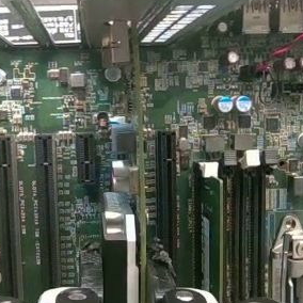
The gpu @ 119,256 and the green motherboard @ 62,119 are 9.2 centimetres apart.
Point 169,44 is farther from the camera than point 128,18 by 7.4 centimetres.
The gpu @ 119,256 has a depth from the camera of 14.4 centimetres.
